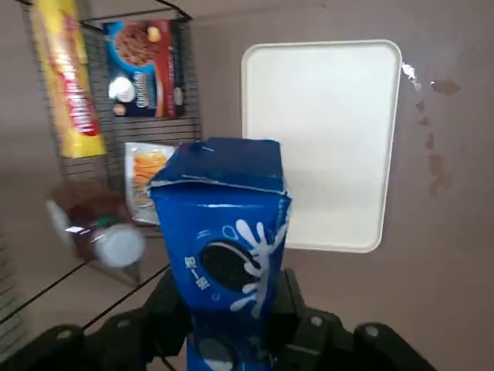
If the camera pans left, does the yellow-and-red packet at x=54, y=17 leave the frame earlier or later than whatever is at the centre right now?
Later.
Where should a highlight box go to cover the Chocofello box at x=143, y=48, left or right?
Left.
